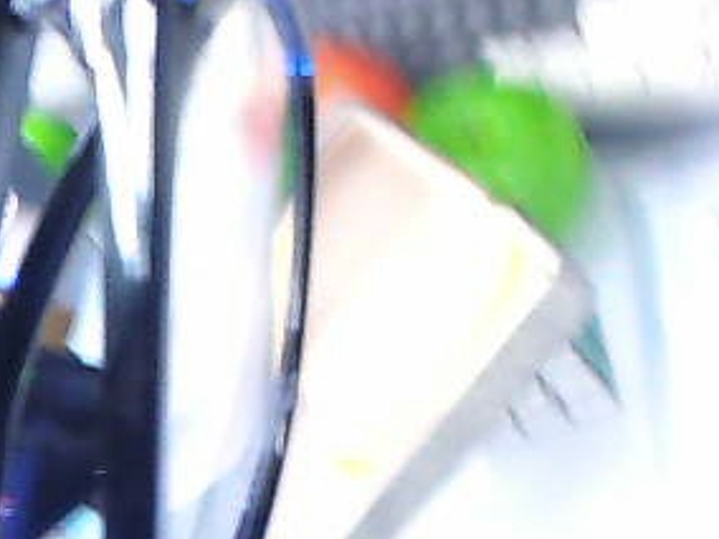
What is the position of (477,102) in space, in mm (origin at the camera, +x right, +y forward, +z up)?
(47, 462, 67)

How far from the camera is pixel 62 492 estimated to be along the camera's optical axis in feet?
1.136

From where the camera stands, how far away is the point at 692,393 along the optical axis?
419 mm

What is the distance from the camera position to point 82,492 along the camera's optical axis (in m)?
0.352

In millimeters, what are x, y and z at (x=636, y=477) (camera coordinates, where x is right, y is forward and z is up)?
(97, 420, -72)

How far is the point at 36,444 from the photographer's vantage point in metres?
0.333

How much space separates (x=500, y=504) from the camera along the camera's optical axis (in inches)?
17.52

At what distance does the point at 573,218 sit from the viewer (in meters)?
0.471

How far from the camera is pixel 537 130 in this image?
1.477 ft

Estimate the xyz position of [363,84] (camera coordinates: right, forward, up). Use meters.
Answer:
(0.002, 0.485, 0.079)

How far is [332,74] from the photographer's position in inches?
19.11

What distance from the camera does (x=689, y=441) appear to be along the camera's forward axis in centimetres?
41.2
